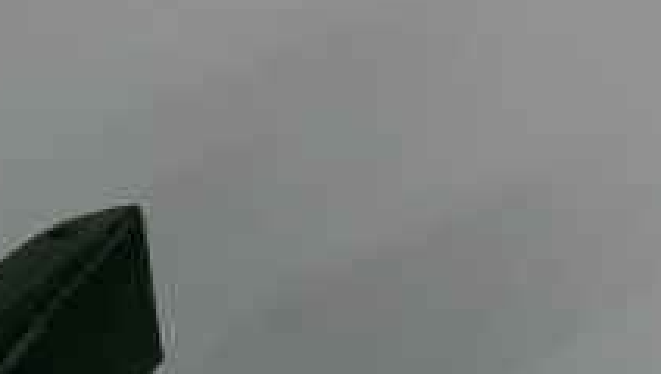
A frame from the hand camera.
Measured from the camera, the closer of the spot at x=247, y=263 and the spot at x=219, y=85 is the spot at x=247, y=263.
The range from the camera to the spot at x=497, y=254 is 18.7 cm.
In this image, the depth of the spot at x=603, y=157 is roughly 20.2 cm.
